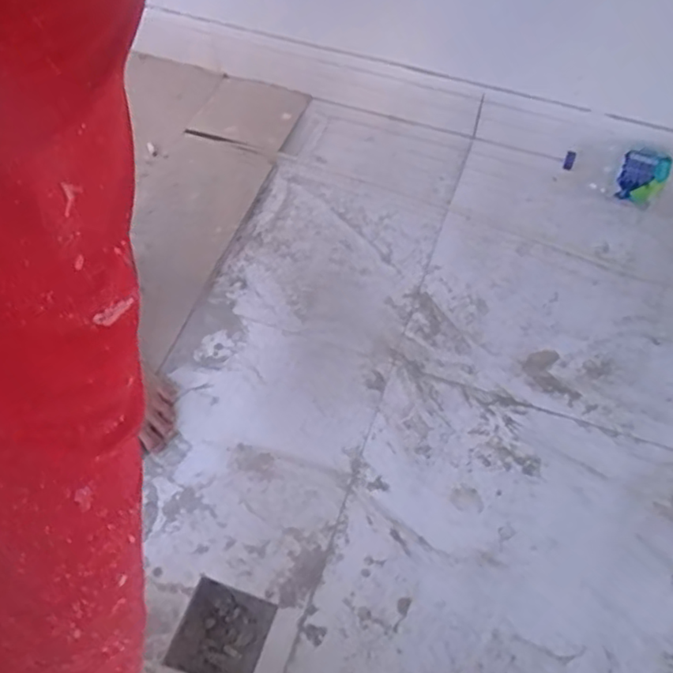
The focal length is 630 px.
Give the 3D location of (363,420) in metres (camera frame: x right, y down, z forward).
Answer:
(0.038, 0.115, 0.856)

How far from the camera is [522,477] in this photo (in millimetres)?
808

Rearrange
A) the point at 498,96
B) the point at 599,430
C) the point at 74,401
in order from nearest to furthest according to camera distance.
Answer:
the point at 74,401 → the point at 599,430 → the point at 498,96

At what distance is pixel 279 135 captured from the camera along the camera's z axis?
1.12 meters

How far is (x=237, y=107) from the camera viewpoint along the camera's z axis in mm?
1155

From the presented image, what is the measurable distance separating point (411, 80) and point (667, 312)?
1.901ft

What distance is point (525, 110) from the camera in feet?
3.54

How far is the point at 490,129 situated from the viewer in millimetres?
1158

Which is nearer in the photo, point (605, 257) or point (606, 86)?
point (606, 86)

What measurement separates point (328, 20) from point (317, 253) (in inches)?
14.79

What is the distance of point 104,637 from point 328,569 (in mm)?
512

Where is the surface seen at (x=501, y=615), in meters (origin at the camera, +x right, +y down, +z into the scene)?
(0.193, 0.325, 0.719)

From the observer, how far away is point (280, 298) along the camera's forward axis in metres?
0.96

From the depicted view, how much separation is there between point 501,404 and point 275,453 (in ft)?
1.04

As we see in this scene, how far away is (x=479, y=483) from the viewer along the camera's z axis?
0.80 metres

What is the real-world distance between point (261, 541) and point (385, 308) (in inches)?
15.24

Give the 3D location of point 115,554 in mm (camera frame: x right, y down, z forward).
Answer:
(-92, 91, 265)

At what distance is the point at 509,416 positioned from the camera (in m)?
0.85

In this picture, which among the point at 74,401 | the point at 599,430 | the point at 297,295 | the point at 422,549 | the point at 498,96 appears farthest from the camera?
the point at 498,96

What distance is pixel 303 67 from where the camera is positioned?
44.72 inches

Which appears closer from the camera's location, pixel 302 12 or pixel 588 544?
pixel 588 544

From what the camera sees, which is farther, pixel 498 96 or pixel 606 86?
pixel 498 96

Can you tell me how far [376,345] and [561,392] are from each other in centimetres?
27.1
